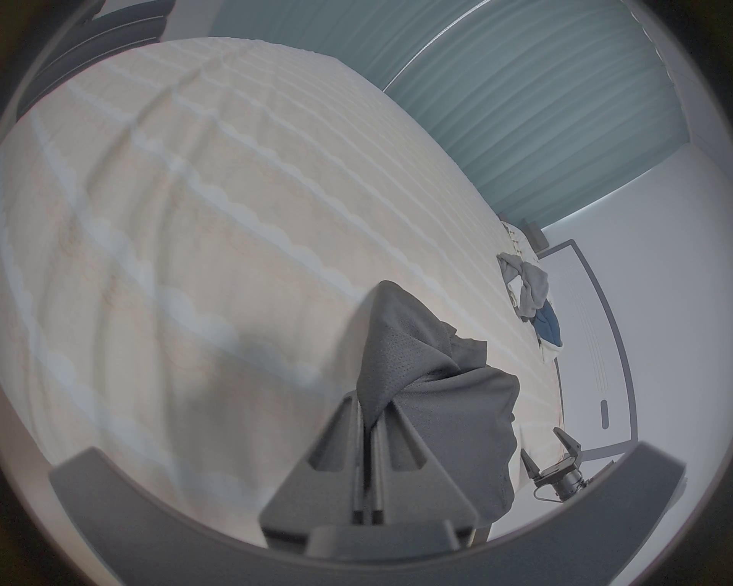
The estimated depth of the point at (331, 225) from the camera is 175 mm.
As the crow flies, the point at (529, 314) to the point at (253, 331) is 672 mm.
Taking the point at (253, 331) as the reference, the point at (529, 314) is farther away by 381 mm.
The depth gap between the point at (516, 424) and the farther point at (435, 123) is 756 mm.
